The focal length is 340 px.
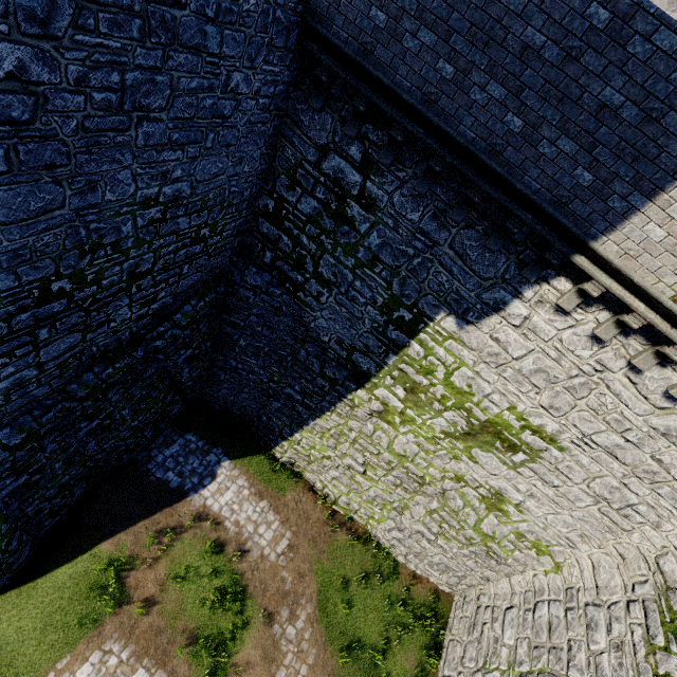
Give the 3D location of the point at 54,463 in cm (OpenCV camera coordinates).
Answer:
(-763, 337, 909)

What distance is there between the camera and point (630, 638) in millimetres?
8820

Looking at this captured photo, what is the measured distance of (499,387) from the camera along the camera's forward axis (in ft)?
30.3

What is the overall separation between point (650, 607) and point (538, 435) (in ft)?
16.9

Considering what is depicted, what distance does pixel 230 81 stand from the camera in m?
6.14

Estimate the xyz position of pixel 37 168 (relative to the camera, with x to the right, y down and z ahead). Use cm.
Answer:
(-402, -227, 452)

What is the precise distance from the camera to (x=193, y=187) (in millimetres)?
7223

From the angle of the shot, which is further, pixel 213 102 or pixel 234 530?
pixel 234 530

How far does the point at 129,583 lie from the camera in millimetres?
10609

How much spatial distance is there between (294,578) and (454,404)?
8.76 metres

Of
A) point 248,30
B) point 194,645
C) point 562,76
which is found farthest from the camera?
point 194,645

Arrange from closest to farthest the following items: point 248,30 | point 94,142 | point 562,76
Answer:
point 94,142
point 562,76
point 248,30

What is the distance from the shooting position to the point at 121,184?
5730 mm

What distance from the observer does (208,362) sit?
12711 millimetres

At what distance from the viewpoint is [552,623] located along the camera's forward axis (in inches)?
420

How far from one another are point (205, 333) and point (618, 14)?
11783 millimetres

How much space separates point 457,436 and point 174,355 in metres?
9.39

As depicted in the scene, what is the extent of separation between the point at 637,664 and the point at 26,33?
640 inches

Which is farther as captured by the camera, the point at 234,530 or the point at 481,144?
the point at 234,530

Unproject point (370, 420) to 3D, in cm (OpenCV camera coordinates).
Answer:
(117, 297, 1225)

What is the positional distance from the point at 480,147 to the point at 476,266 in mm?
2520

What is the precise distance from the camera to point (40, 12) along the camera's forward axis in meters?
3.54
